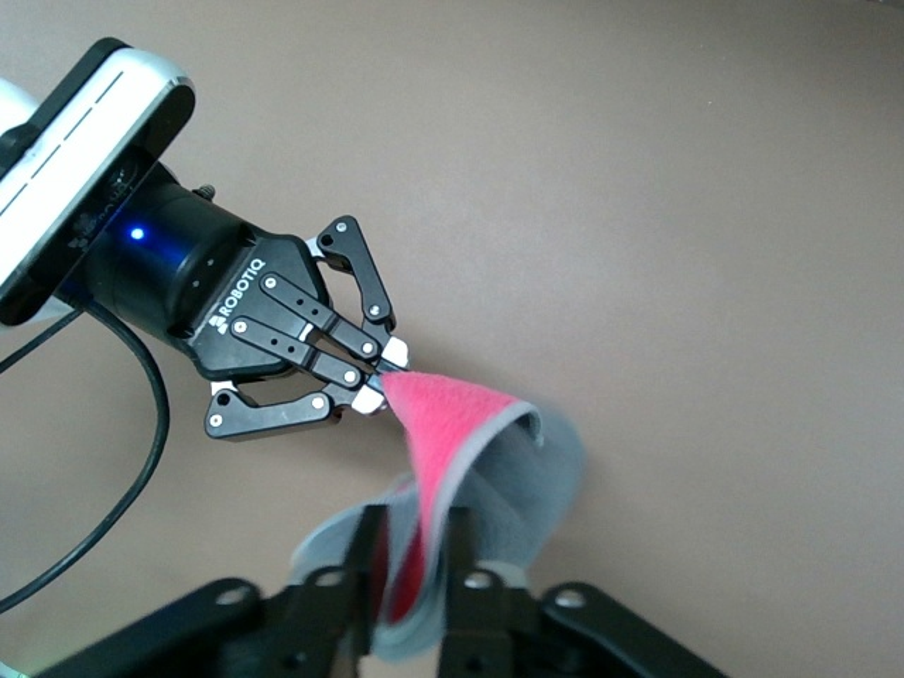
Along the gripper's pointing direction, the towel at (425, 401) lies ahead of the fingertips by 25mm.
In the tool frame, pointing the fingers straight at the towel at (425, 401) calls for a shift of 1mm right and 37mm up.
